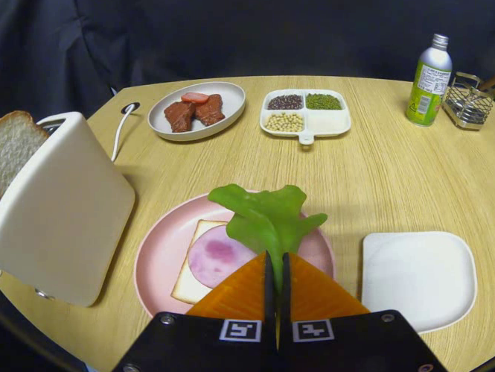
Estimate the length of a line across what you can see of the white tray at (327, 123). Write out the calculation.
Physical size ≈ 15.8 cm
Edges: (260, 115), (350, 117)
Apparent size = √((350 - 260)² + (117 - 115)²) = 90 px
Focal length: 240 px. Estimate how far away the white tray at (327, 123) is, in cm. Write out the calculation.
Distance from the camera = focal length × physical size / apparent size = 240 × 15.8 / 90 = 42.1 cm
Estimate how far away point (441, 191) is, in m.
0.280
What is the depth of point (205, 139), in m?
0.411
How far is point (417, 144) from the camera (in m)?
0.361
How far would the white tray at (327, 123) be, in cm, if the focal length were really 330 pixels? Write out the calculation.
Distance from the camera = focal length × physical size / apparent size = 330 × 15.8 / 90 = 57.9 cm
